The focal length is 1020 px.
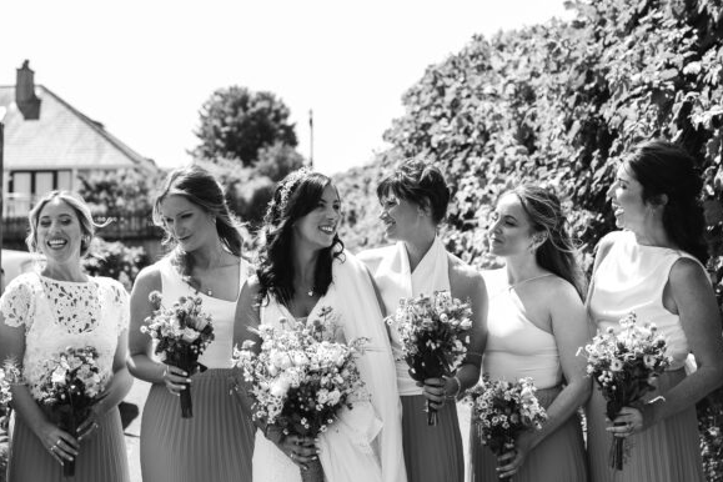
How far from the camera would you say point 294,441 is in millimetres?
4146

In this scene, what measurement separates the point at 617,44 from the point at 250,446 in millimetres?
3592

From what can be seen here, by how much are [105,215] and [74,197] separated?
36046 millimetres

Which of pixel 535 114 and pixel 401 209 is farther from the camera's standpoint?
pixel 535 114

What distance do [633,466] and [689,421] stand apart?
0.34 metres

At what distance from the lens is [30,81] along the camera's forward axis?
52.3m

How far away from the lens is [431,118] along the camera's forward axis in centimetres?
1121

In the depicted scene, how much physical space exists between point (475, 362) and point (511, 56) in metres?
4.66

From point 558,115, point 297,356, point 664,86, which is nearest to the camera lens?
point 297,356

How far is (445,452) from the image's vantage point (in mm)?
4749

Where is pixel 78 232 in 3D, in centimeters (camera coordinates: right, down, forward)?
(-146, -4, 519)

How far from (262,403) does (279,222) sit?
0.84 m

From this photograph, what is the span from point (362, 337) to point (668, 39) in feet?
9.50

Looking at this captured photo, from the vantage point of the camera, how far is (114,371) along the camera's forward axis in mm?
5299

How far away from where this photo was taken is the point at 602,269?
4861 mm

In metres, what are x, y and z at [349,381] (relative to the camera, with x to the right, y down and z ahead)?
(-0.05, 0.57, 4.17)

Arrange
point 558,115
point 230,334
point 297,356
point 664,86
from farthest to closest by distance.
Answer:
point 558,115, point 664,86, point 230,334, point 297,356

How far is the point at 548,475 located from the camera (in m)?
4.67

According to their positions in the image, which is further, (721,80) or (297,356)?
(721,80)

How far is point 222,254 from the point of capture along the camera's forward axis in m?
5.11

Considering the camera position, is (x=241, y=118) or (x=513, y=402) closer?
(x=513, y=402)

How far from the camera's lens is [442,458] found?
474 centimetres

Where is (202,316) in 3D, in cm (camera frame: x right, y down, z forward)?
(-70, 33, 447)
